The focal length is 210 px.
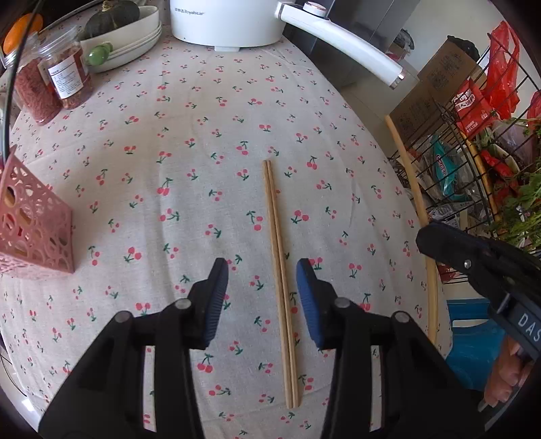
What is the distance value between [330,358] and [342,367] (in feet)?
0.44

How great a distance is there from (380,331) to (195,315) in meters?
0.07

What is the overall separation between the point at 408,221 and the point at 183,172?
26.4 cm

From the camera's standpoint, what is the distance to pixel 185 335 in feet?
0.21

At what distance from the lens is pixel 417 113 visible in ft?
2.12

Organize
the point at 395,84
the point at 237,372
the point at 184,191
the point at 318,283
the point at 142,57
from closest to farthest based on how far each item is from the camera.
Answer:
the point at 318,283
the point at 237,372
the point at 184,191
the point at 395,84
the point at 142,57

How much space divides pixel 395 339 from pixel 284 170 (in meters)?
0.18

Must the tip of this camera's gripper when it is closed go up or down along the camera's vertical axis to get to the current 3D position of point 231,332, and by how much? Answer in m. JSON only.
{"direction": "down", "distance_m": 0.058}

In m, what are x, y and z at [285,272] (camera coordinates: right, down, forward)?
(0.020, 0.050, 0.167)

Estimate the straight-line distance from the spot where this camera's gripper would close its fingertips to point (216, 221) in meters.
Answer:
0.06

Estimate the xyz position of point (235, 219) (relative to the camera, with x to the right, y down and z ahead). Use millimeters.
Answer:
(-22, 6, 175)

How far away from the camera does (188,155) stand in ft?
0.62

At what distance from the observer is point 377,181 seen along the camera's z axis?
22.5cm

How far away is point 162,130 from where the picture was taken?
0.19 m

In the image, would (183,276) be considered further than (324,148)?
No

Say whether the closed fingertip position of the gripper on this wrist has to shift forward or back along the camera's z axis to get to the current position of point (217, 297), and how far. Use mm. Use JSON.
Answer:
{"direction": "back", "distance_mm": 41}

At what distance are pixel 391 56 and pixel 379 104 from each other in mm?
1332

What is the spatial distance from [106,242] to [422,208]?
246 mm

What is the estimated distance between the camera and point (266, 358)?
13.7 cm

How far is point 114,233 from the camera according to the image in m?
0.15

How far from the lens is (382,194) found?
0.720 feet

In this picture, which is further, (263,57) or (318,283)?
(263,57)

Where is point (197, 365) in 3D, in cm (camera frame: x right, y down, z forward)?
(-5.0, 12.0, 12.4)

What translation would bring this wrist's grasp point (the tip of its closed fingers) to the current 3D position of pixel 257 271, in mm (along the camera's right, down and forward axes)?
(-3, 13, 32)

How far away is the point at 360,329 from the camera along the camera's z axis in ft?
0.20

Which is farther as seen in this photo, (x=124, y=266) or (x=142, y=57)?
(x=142, y=57)

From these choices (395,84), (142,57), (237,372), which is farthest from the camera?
(142,57)
